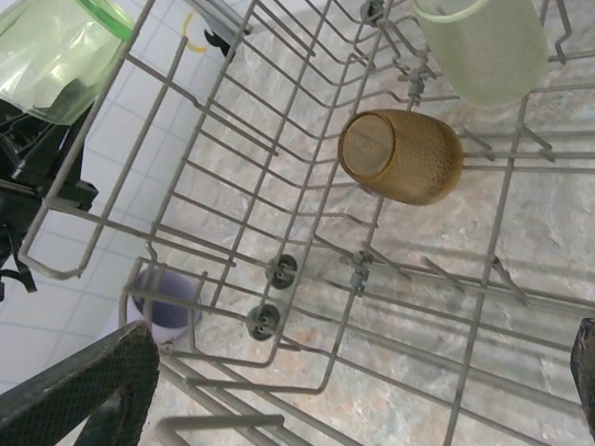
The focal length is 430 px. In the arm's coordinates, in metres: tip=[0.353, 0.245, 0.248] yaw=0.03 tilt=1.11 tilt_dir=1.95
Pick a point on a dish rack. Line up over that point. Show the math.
Dish rack: at (370, 322)
Going straight down, the gripper lands at: (588, 408)
Gap right in the image ~ -0.157 m
Gap up in the image ~ 0.074 m
Image right, in the arm's axes = (cos(yaw), sin(yaw)) = (cos(0.03), sin(0.03)) = (1.000, 0.030)
Image up, in the arm's axes = (-sin(yaw), cos(yaw)) = (-0.030, 1.000)
Move = gap right * image right + gap up * image up = -0.157 * (1.000, 0.030) + 0.074 * (-0.030, 1.000) = (-0.159, 0.069) m
Goal = tip + move = (0.353, 0.245) + (-0.159, 0.069) = (0.194, 0.314) m
Distance to move = sqrt((-0.159)**2 + 0.069**2) = 0.173 m
Lined up before moving (within 0.02 m)? 0.173 >= 0.02, so no
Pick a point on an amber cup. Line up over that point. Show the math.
Amber cup: at (400, 153)
Going straight down, the gripper lands at: (588, 408)
Gap right in the image ~ -0.056 m
Gap up in the image ~ 0.148 m
Image right, in the arm's axes = (cos(yaw), sin(yaw)) = (cos(0.03), sin(0.03)) = (1.000, 0.030)
Image up, in the arm's axes = (-sin(yaw), cos(yaw)) = (-0.030, 1.000)
Move = gap right * image right + gap up * image up = -0.056 * (1.000, 0.030) + 0.148 * (-0.030, 1.000) = (-0.060, 0.146) m
Goal = tip + move = (0.353, 0.245) + (-0.060, 0.146) = (0.293, 0.391) m
Distance to move = sqrt((-0.060)**2 + 0.146**2) = 0.158 m
Lined up before moving (within 0.02 m)? 0.158 >= 0.02, so no
